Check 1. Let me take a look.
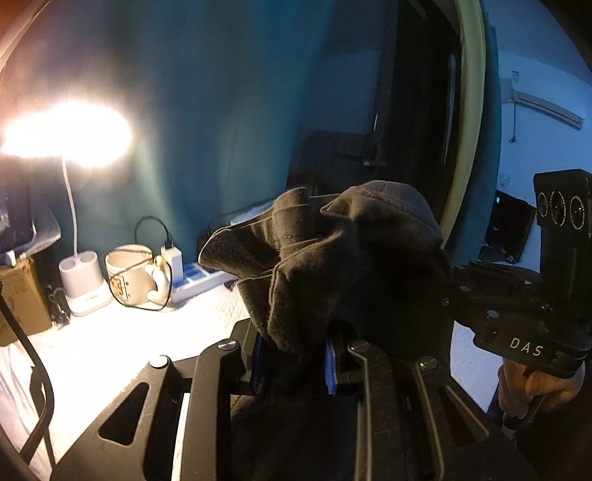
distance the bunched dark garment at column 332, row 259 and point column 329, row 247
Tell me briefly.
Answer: Roughly 0.2 in.
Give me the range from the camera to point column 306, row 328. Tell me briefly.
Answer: Around 3.6 in.
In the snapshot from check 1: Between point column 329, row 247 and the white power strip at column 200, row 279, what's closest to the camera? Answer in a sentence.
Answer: It's point column 329, row 247.
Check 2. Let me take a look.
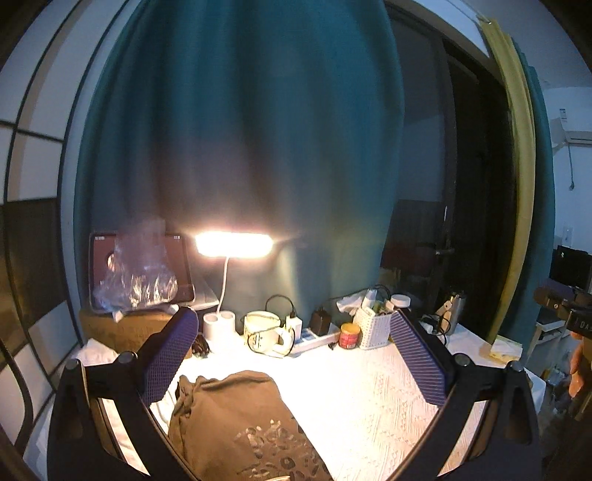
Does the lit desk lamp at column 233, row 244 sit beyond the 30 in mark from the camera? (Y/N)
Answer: N.
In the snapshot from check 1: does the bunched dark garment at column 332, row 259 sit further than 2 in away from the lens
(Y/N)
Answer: Y.
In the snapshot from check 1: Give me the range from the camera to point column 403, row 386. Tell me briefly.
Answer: Close to 2.4 in.
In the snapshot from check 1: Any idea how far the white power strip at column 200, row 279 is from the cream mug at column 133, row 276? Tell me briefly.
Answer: Around 5.3 in, point to point.
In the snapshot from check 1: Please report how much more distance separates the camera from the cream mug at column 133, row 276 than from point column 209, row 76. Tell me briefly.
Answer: 1.9 in behind.
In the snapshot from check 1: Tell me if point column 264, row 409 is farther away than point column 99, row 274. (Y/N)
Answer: N.
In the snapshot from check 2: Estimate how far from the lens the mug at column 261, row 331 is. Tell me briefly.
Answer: 19.8 in or so.
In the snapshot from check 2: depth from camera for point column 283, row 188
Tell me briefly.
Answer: Roughly 18.2 in from the viewpoint.
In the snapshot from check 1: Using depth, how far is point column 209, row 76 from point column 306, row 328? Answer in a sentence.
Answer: I get 14.3 in.
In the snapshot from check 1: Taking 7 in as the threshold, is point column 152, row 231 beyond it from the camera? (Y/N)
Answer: Y.
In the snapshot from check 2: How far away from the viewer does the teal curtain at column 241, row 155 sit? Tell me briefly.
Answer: Roughly 17.0 in.
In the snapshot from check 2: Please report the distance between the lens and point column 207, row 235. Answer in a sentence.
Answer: I'd estimate 14.1 in.
